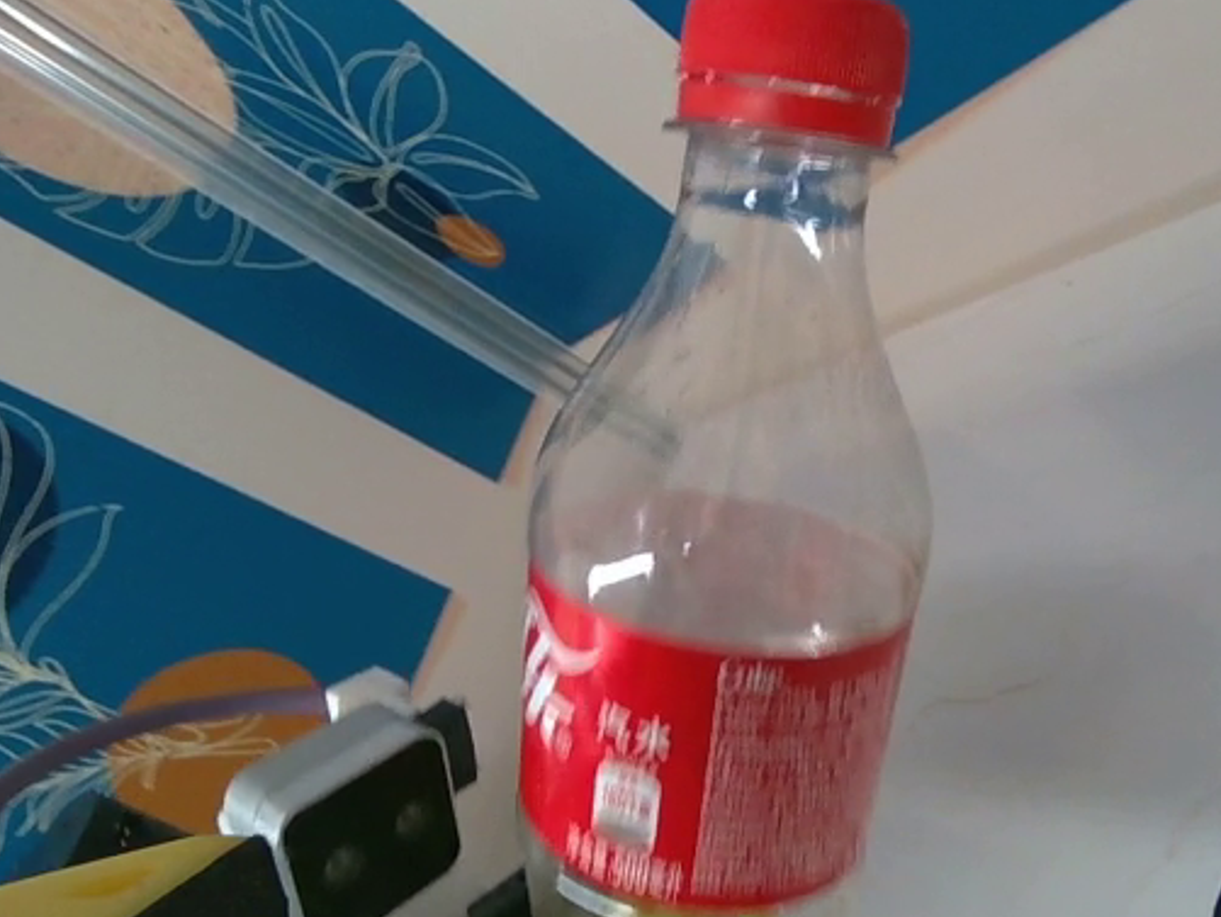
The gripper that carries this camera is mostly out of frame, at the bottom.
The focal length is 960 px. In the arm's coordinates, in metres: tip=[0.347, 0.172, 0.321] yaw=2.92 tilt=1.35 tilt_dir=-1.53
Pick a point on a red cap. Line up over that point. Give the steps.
Red cap: at (791, 57)
Where the gripper would land: below the picture
Gap right in the picture ≈ 0.038 m
Gap up in the picture ≈ 0.085 m
Picture right, in the arm's axes = (cos(yaw), sin(yaw)) = (cos(2.92), sin(2.92)) = (-0.976, 0.220)
Picture up, in the arm's axes = (-sin(yaw), cos(yaw)) = (-0.220, -0.976)
Move = gap right * picture right + gap up * picture up = 0.038 * (-0.976, 0.220) + 0.085 * (-0.220, -0.976) = (-0.056, -0.075) m
New position = tip + move = (0.347, 0.172) + (-0.056, -0.075) = (0.291, 0.097) m
Distance to move = sqrt((-0.056)^2 + (-0.075)^2) = 0.094 m
Lined up already (within 0.02 m)? 0.094 >= 0.02, so no
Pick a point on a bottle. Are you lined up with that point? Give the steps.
Bottle: at (730, 558)
Where the gripper would land: below the picture
Gap right in the picture ≈ -0.006 m
Gap up in the picture ≈ 0.049 m
Picture right, in the arm's axes = (cos(yaw), sin(yaw)) = (cos(2.92), sin(2.92)) = (-0.976, 0.220)
Picture up, in the arm's axes = (-sin(yaw), cos(yaw)) = (-0.220, -0.976)
Move = gap right * picture right + gap up * picture up = -0.006 * (-0.976, 0.220) + 0.049 * (-0.220, -0.976) = (-0.005, -0.049) m
New position = tip + move = (0.347, 0.172) + (-0.005, -0.049) = (0.342, 0.123) m
Distance to move = sqrt((-0.005)^2 + (-0.049)^2) = 0.049 m
Lined up (within 0.02 m)? 0.049 >= 0.02, so no
